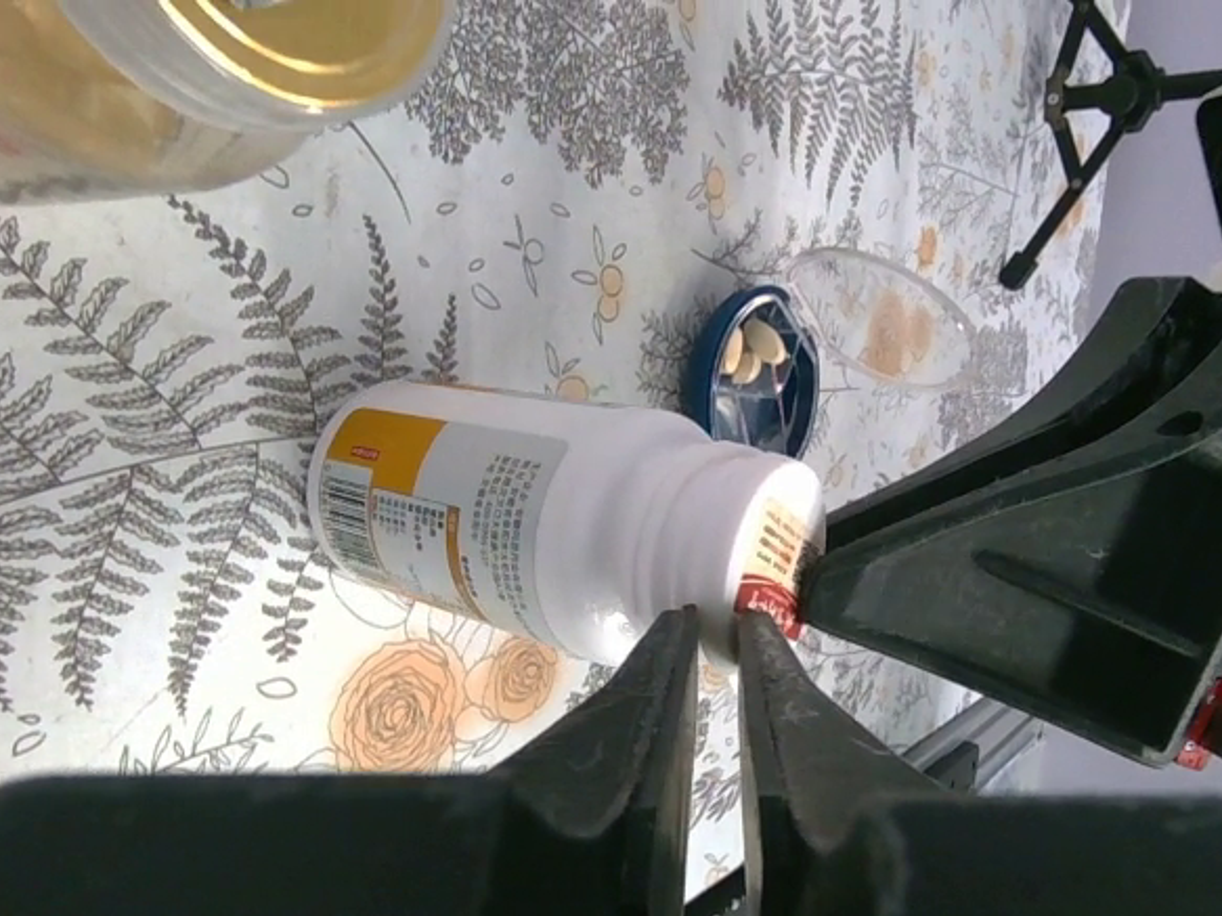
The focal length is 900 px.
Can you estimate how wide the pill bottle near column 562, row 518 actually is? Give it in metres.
0.045 meters.
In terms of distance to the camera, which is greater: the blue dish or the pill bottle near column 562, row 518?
The blue dish.
